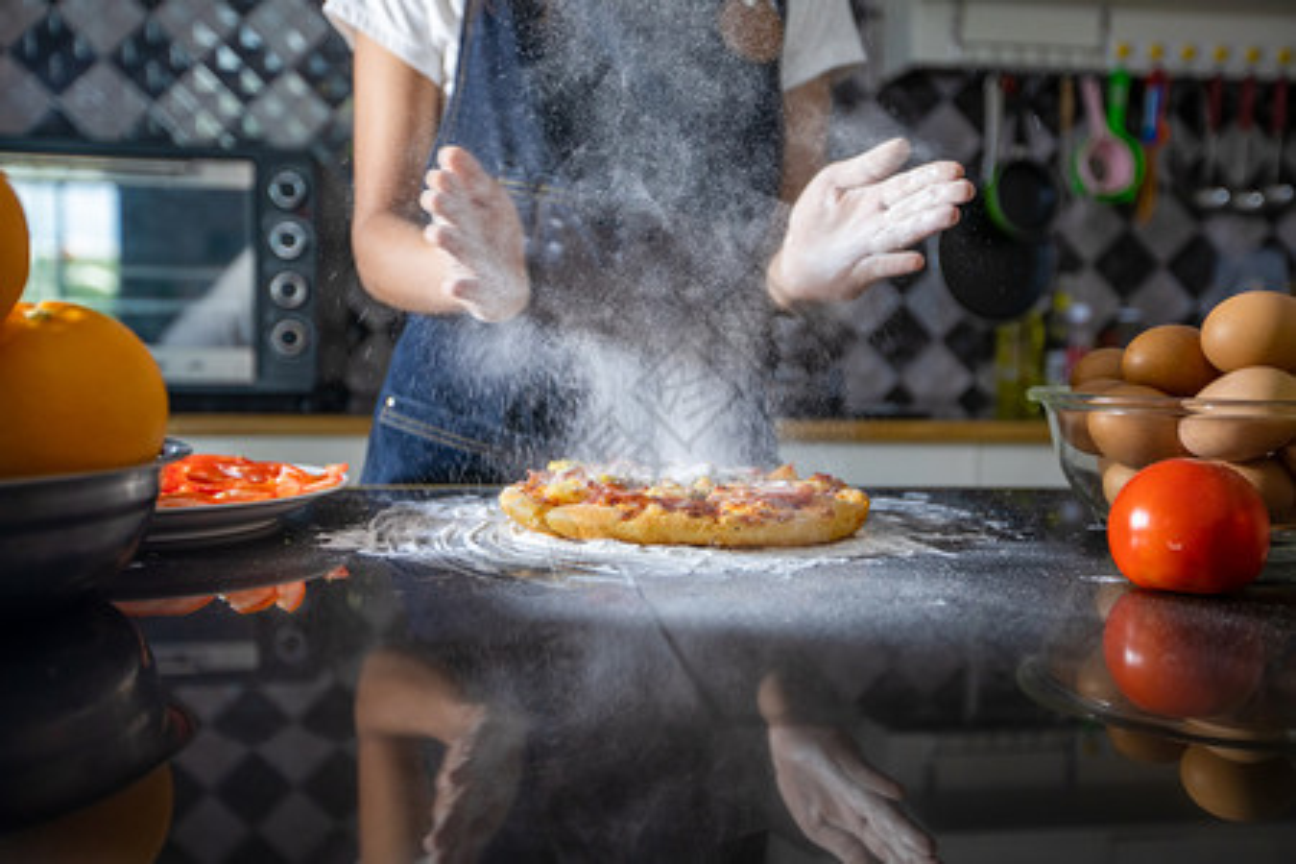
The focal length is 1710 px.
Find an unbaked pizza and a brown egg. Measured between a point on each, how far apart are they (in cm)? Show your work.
Unbaked pizza: pixel (686, 505), depth ≈ 93.9 cm
Brown egg: pixel (1167, 361), depth ≈ 93.0 cm
Gap in the image plane ≈ 27.4 cm
Depth gap = 93.9 - 93.0 = 0.9 cm
Distance = sqrt(gap in the image plane^2 + depth gap^2) = sqrt(27.4^2 + 0.9^2) = 27.4 cm
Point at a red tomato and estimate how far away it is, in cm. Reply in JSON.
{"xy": [1188, 528], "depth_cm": 81.2}
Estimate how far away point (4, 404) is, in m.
0.71
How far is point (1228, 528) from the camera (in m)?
0.81
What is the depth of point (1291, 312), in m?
0.90
